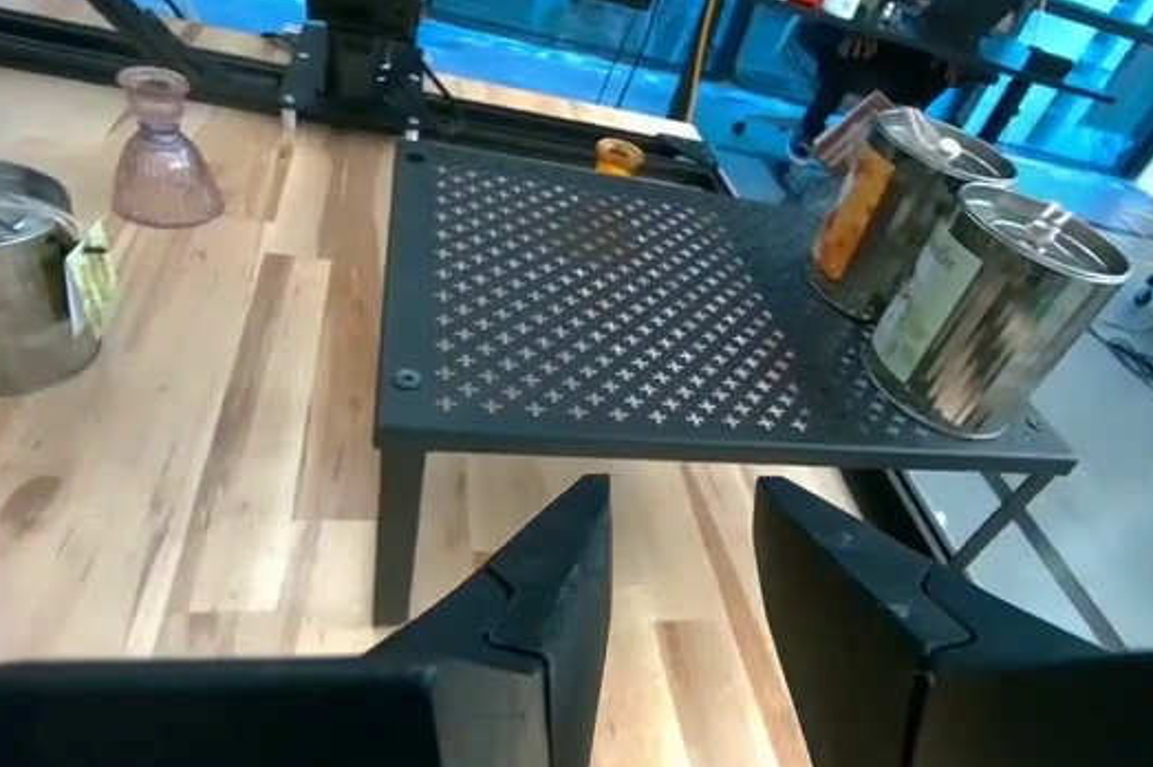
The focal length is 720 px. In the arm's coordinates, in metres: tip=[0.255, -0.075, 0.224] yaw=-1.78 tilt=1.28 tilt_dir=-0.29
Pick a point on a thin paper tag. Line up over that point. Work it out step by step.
Thin paper tag: pixel (91, 276)
Spot straight below the gripper: below the picture
Error right in the picture: about -0.246 m
Error up in the picture: about 0.238 m
Picture right, in the arm's axes = (cos(yaw), sin(yaw)) = (cos(-1.78), sin(-1.78)) = (-0.208, -0.978)
Picture up, in the arm's axes = (-sin(yaw), cos(yaw)) = (0.978, -0.208)
Move = error right * picture right + error up * picture up = -0.246 * (-0.208, -0.978) + 0.238 * (0.978, -0.208) = (0.284, 0.191) m
Target = tip + move = (0.255, -0.075) + (0.284, 0.191) = (0.539, 0.116) m
Distance to move = sqrt(0.284^2 + 0.191^2) = 0.342 m
Lined up to begin with (within 0.02 m)? 0.342 >= 0.02, so no
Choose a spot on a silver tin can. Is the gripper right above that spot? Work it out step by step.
Silver tin can: pixel (1017, 278)
Spot straight below the gripper: below the picture
Error right in the picture: about 0.153 m
Error up in the picture: about 0.173 m
Picture right, in the arm's axes = (cos(yaw), sin(yaw)) = (cos(-1.78), sin(-1.78)) = (-0.208, -0.978)
Picture up, in the arm's axes = (-sin(yaw), cos(yaw)) = (0.978, -0.208)
Move = error right * picture right + error up * picture up = 0.153 * (-0.208, -0.978) + 0.173 * (0.978, -0.208) = (0.137, -0.186) m
Target = tip + move = (0.255, -0.075) + (0.137, -0.186) = (0.392, -0.261) m
Distance to move = sqrt(0.137^2 + (-0.186)^2) = 0.231 m
Lined up (within 0.02 m)? 0.231 >= 0.02, so no
